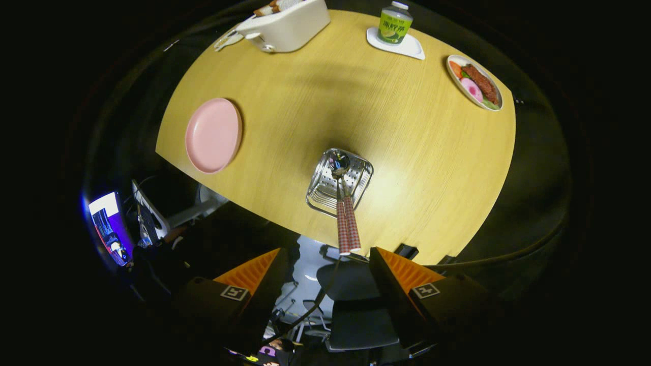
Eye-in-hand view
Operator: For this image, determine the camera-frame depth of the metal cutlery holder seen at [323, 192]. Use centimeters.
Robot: 30.6cm
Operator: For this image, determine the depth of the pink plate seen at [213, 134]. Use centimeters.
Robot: 32.7cm
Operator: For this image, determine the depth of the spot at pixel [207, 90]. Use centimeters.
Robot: 29.7cm
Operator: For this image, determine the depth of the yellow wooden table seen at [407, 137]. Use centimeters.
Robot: 26.6cm
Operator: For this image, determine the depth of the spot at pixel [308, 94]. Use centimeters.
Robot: 27.6cm
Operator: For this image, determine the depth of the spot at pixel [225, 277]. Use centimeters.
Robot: 8.2cm
